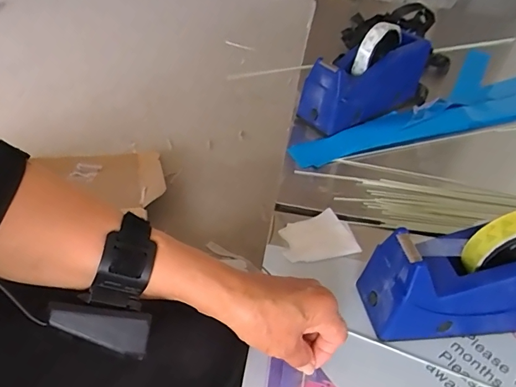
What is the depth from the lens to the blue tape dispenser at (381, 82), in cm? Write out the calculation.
Opposite edges: (299, 118), (429, 41)
Real size across the view ≈ 22.4 cm
Size in pixels = √((429 - 299)² + (118 - 41)²) = 151 px
Focal length ≈ 430 px
Distance from the camera = focal length × real size / size in pixels = 430 × 22.4 / 151 = 63.8 cm
